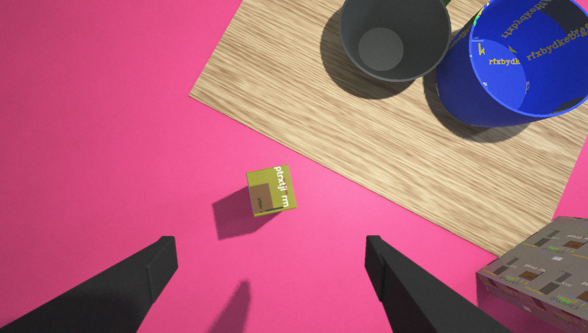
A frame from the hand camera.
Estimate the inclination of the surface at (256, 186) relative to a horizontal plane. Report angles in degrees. ~0°.
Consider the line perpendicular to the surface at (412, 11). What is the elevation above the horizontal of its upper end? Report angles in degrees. ~34°.
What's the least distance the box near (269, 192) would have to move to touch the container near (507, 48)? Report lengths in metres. ~0.196 meters.
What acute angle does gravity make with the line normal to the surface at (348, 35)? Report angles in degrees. ~56°.
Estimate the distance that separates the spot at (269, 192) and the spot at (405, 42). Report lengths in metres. ~0.261 meters.
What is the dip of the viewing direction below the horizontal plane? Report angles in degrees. ~85°.
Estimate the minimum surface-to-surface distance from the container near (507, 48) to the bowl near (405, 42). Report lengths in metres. ~0.005 meters.
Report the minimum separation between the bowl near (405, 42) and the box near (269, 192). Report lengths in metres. ~0.129 meters.
